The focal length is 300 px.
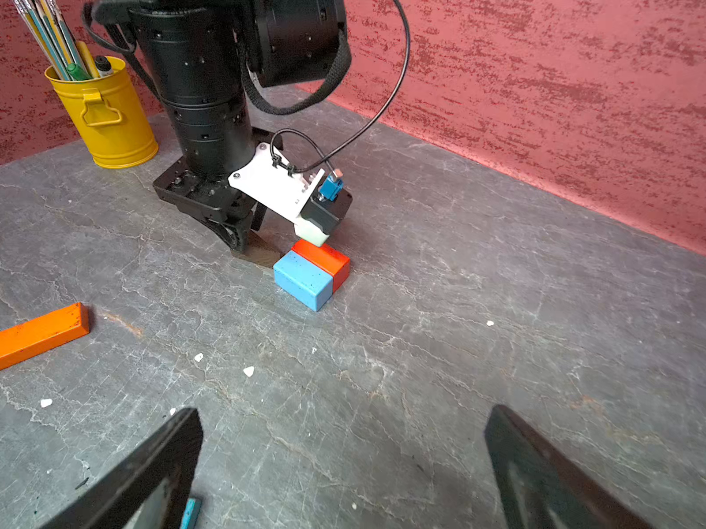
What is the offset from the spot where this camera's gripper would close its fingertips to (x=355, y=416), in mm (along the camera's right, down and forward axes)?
(6, 68, 151)

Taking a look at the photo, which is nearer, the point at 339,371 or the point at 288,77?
the point at 288,77

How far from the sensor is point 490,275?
0.357 meters

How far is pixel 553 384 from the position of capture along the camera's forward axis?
0.921 ft

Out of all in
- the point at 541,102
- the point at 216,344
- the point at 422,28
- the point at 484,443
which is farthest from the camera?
the point at 422,28

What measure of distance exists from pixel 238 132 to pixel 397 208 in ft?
0.829

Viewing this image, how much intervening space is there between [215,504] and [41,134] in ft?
2.133

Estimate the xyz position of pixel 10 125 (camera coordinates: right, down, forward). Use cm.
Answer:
(-56.3, -21.3, 45.6)

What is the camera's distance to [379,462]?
0.228 m

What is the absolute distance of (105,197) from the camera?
386mm

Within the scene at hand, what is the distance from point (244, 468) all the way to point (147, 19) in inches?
10.73

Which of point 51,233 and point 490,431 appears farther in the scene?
point 51,233

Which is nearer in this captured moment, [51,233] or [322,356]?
[322,356]

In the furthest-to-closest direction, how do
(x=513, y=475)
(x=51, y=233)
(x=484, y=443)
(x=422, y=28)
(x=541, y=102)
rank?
(x=422, y=28) → (x=541, y=102) → (x=51, y=233) → (x=484, y=443) → (x=513, y=475)

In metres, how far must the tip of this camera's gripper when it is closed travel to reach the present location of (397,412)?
0.174

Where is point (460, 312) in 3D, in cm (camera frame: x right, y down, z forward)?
(11.2, 4.7, 32.1)

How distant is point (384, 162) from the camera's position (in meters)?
0.499

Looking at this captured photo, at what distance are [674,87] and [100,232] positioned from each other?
702 mm

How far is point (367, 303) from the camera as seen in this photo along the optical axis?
1.042ft

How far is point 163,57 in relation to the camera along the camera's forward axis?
167 mm

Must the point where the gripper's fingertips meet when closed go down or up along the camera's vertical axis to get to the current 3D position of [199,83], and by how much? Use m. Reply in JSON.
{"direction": "up", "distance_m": 0.155}

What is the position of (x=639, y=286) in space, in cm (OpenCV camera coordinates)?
(33.5, 2.4, 36.5)

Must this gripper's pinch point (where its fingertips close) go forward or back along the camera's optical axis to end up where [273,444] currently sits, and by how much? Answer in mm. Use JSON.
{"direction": "forward", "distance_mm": 132}

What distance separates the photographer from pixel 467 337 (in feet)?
0.992

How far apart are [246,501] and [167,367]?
12.3cm

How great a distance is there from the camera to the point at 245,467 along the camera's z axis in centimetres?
21.7

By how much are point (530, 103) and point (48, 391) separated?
64.4cm
